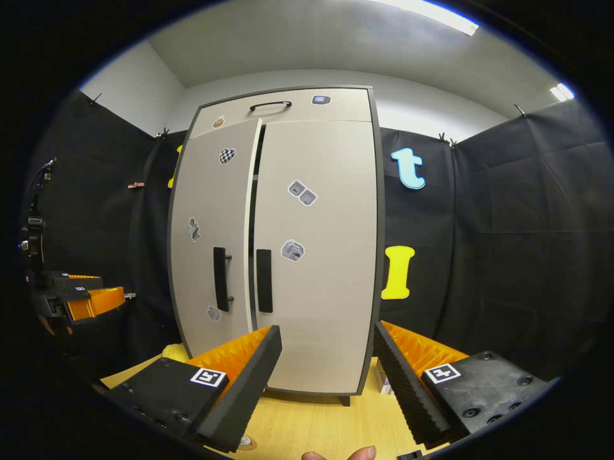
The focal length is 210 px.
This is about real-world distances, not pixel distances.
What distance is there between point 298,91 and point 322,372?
2.786 ft

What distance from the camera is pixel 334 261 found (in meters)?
0.386

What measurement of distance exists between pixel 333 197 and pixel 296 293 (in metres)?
0.226

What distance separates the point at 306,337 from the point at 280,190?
0.350 metres

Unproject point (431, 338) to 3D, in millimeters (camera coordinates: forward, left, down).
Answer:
(950, -776, 787)

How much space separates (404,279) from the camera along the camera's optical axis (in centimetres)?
97.5

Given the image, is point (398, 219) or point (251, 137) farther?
point (398, 219)

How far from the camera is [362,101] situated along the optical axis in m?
0.435

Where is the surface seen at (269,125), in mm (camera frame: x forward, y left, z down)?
(406, 89, -269)

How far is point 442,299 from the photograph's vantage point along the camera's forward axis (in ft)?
3.164

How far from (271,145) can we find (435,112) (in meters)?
1.787

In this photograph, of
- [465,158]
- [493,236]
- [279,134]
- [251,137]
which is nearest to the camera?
[251,137]

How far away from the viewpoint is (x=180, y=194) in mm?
411

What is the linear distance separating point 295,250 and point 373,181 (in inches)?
8.78

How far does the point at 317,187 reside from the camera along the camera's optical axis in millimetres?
393

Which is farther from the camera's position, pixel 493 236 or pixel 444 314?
pixel 444 314

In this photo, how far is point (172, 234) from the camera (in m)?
0.415

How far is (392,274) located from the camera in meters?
0.976

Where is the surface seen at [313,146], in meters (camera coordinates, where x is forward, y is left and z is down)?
(0.399, -0.012, -0.199)

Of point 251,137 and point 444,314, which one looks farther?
point 444,314

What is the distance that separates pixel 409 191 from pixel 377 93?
3.670ft

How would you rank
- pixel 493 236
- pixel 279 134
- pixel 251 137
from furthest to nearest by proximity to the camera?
pixel 493 236, pixel 279 134, pixel 251 137

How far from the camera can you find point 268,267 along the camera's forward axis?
1.185 ft
